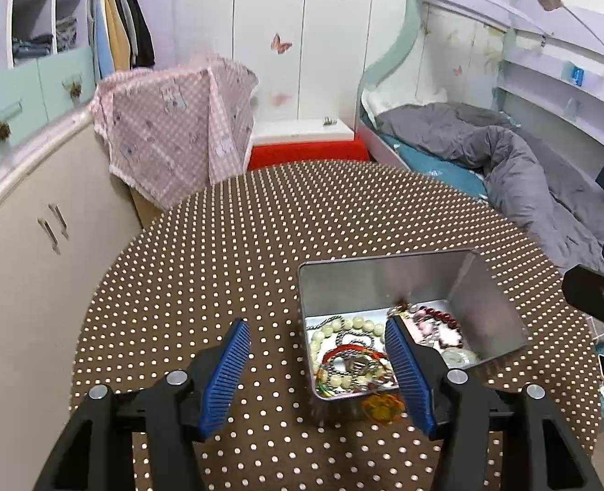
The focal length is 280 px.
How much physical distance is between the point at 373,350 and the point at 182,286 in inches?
7.23

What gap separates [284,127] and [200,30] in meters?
0.798

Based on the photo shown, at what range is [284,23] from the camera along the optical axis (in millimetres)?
1247

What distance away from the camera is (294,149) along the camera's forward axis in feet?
4.668

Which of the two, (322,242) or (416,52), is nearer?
(322,242)

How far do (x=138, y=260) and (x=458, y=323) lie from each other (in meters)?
0.335

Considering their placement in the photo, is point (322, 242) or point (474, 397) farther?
point (322, 242)

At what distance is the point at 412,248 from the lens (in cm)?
29.9

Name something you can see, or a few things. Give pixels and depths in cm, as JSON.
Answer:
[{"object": "dotted table", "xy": [223, 252], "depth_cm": 29.4}]

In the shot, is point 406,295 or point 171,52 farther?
point 171,52

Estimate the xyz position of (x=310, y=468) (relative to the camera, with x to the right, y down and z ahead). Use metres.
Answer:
(0.003, 0.143, 0.141)

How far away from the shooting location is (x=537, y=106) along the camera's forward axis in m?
1.244

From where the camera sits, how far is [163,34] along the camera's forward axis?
1082 mm

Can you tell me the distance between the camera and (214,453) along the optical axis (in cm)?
14.6

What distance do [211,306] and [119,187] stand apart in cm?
103.7

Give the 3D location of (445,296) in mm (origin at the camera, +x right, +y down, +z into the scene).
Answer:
(133, 48, 237)

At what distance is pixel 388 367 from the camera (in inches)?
7.48

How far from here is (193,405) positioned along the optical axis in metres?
0.067
